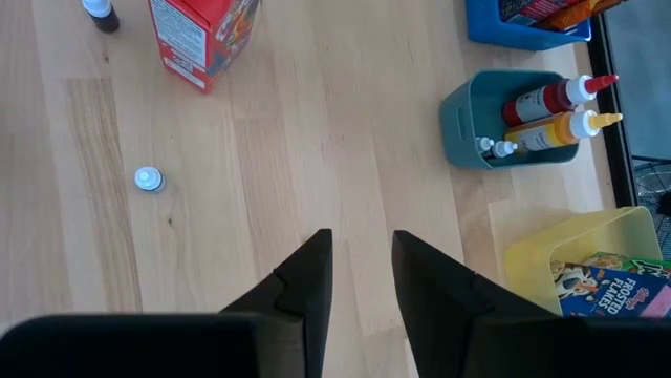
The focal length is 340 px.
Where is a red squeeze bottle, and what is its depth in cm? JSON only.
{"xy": [558, 98], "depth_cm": 36.3}
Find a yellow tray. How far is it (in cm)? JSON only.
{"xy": [630, 226], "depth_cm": 43.1}
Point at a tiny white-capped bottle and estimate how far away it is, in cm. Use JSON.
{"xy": [150, 182], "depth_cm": 25.4}
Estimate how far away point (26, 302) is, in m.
0.253
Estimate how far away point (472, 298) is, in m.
0.063
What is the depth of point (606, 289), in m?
0.351
